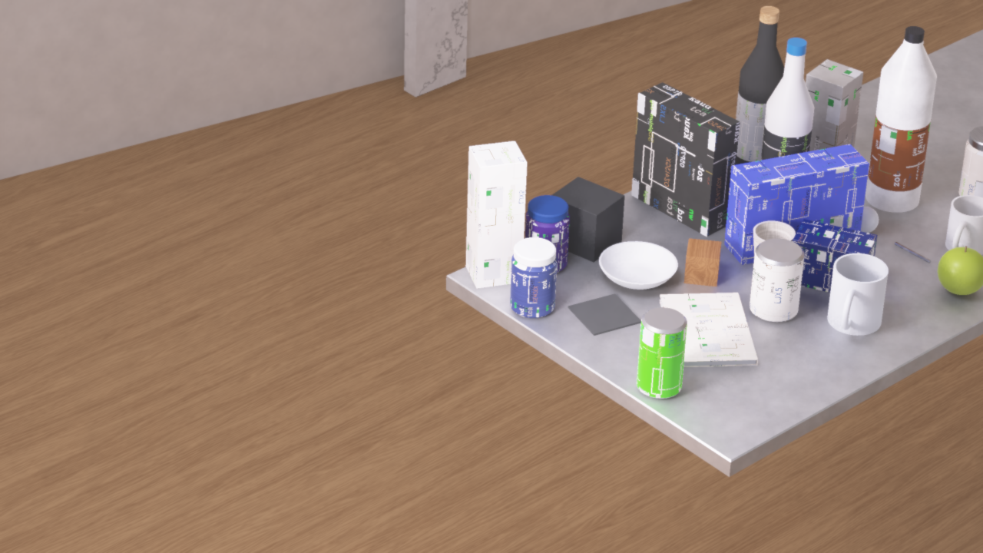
1. So how far away from us is the block at [703, 262] in this picture? A rough figure will do. Tell me briefly.
The block at [703, 262] sits about 3.9 m away.
2. So how far away from us is the tile at [604, 314] in this picture? A rough figure will do. Tell me briefly.
The tile at [604, 314] sits about 3.9 m away.
3. So how far away from us is the mug at [857, 294] in this picture? A rough figure will do. Tell me briefly.
The mug at [857, 294] sits about 3.8 m away.
4. So how far away from us is the point at [693, 144] in this picture? A rough figure will do. Tell me briefly.
The point at [693, 144] sits about 4.0 m away.
5. So how far away from us is the book at [713, 329] in this picture? A rough figure will do. Tell me briefly.
The book at [713, 329] sits about 3.9 m away.
6. So how far away from us is the point at [653, 442] in this picture? A rough figure will do. Tell me briefly.
The point at [653, 442] sits about 5.1 m away.
7. please estimate depth for the point at [621, 115]
A rough figure will do. Tell me briefly.
Close to 6.2 m.
8. What depth does the camera see the point at [743, 187] at? A rough figure will do. Tell me briefly.
Maybe 4.0 m.
